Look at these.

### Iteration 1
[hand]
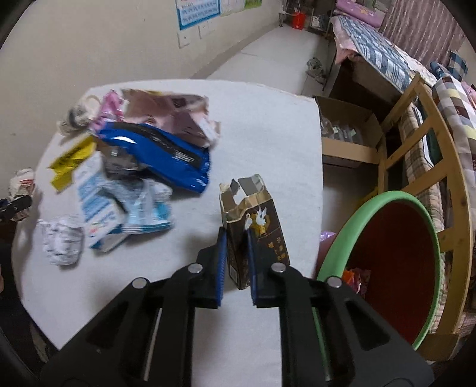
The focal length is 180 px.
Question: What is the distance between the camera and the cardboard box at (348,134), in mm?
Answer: The z-distance from the camera to the cardboard box at (348,134) is 632 millimeters.

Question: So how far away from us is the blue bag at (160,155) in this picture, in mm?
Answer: The depth of the blue bag at (160,155) is 159 millimeters.

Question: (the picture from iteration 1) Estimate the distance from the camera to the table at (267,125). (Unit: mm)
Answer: Measured from the camera, the table at (267,125) is 236 millimeters away.

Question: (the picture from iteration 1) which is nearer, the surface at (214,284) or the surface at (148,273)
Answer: Looking at the surface at (214,284) and the surface at (148,273), what sits nearer the lens is the surface at (214,284).


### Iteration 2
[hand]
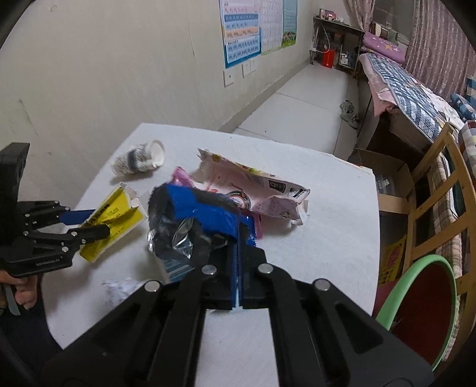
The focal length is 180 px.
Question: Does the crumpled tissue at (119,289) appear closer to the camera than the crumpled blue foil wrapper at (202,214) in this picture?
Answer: No

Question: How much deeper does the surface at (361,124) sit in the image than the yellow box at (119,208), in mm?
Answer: The distance from the camera to the surface at (361,124) exceeds that to the yellow box at (119,208) by 703 millimeters.


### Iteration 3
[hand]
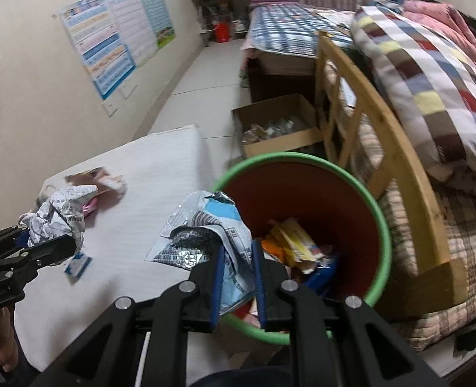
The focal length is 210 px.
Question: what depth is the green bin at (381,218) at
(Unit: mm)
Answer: In this image, the depth of the green bin at (381,218) is roughly 211 millimeters.

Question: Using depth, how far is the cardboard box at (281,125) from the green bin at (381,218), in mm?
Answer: The vector from the cardboard box at (281,125) to the green bin at (381,218) has a length of 677 millimeters.


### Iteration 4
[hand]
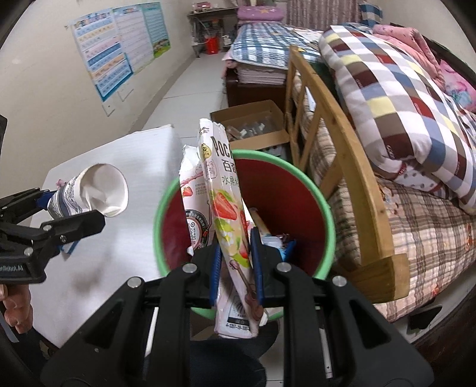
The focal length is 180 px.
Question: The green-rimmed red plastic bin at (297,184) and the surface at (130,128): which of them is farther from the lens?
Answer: In this photo, of the green-rimmed red plastic bin at (297,184) and the surface at (130,128), the more distant one is the surface at (130,128).

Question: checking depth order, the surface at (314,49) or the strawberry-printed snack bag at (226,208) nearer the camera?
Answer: For the surface at (314,49) versus the strawberry-printed snack bag at (226,208), closer to the camera is the strawberry-printed snack bag at (226,208).

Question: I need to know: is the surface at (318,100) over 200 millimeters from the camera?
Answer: Yes

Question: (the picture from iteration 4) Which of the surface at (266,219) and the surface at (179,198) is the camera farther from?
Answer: Depth comparison of the surface at (266,219) and the surface at (179,198): the farther is the surface at (266,219).

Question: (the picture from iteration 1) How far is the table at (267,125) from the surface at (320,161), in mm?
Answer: Straight-line distance, the table at (267,125) to the surface at (320,161): 85 millimeters.

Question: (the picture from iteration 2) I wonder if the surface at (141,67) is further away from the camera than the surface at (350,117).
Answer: No

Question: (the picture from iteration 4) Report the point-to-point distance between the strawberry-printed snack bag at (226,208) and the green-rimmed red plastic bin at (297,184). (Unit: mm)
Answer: The real-world distance between the strawberry-printed snack bag at (226,208) and the green-rimmed red plastic bin at (297,184) is approximately 189 millimeters.

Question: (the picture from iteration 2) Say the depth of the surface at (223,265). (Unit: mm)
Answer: The camera sees the surface at (223,265) at a depth of 83 millimeters.

